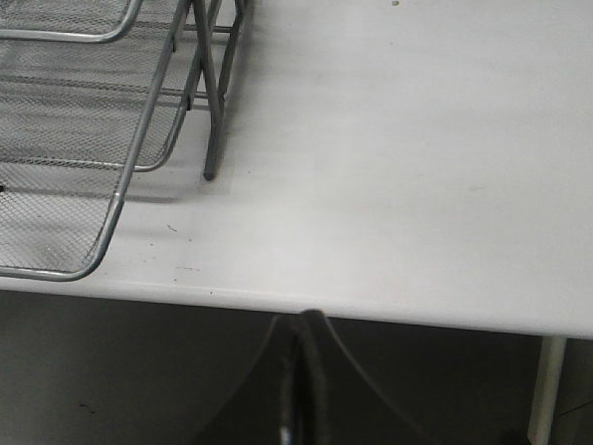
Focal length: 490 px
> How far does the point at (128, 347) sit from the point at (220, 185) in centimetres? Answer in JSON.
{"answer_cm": 80.4}
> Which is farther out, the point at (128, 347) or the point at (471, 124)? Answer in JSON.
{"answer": "point at (128, 347)"}
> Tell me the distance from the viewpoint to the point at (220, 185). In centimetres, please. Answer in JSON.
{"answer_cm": 44.8}
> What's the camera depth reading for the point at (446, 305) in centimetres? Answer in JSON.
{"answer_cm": 38.6}
